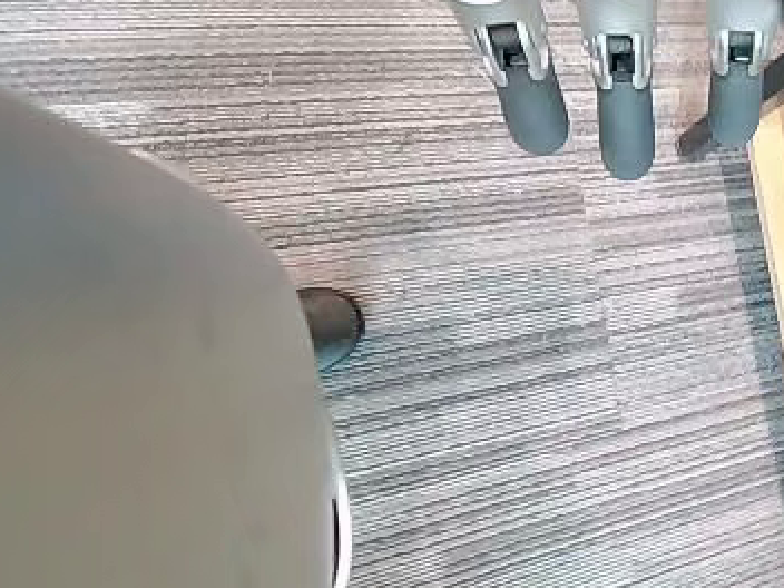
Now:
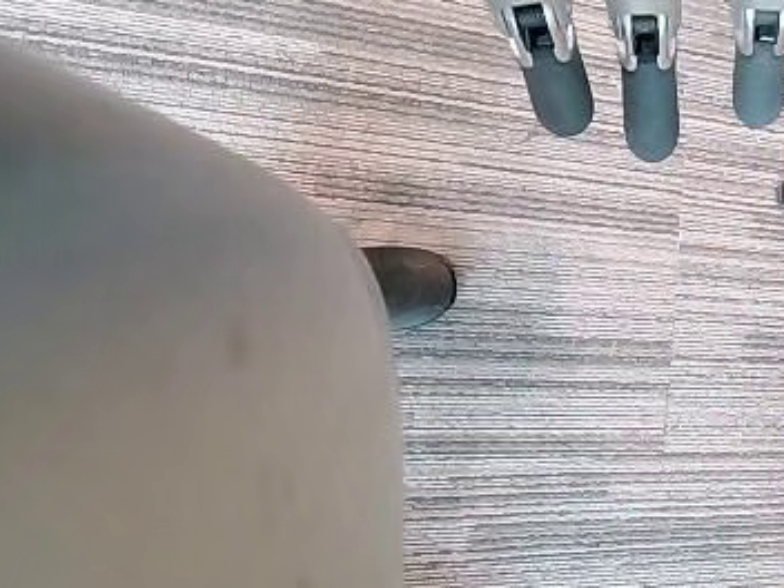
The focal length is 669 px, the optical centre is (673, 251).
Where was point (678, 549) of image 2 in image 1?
[660, 519]
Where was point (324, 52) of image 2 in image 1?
[156, 108]
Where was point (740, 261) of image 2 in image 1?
[655, 224]
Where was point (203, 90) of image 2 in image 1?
hidden
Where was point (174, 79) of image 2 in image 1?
hidden
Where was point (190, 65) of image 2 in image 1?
hidden
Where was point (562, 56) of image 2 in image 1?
moved
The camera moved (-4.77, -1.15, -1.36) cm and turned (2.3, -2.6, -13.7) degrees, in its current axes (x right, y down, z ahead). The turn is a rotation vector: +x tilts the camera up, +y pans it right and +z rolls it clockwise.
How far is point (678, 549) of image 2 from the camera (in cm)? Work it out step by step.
Match in image 1: (660, 519)
Lens distortion: small
Without the rotation = (660, 519) rotated by (-2.3, 2.6, 13.7) degrees = (623, 543)
Disparity in x = 623 − 678 = -55 px
Pixels from centre = 623 − 673 = -50 px
Depth = (focal length × move right − pixels from centre × move ahead) ÷ disparity = (669 × (-4.77) − (-50) × (-1.36)) ÷ (-55) = (-3191.13 − 68) ÷ (-55) = -3259.13 ÷ (-55) = 59.3 cm
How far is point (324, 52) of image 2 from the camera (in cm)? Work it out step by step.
Match in image 1: (156, 108)
Lens distortion: small
Without the rotation = (156, 108) rotated by (-2.3, 2.6, 13.7) degrees = (251, 30)
Disparity in x = 251 − 324 = -73 px
Pixels from centre = 251 − 673 = -422 px
Depth = (focal length × move right − pixels from centre × move ahead) ÷ disparity = (669 × (-4.77) − (-422) × (-1.36)) ÷ (-73) = (-3191.13 − 573.92) ÷ (-73) = -3765.05 ÷ (-73) = 51.6 cm
